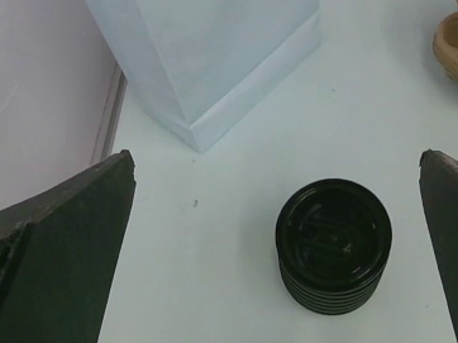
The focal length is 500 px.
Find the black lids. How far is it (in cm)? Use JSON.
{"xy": [333, 246], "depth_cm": 39.0}
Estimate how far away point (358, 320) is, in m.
0.42
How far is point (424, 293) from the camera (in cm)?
43.0
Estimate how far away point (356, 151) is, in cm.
52.1
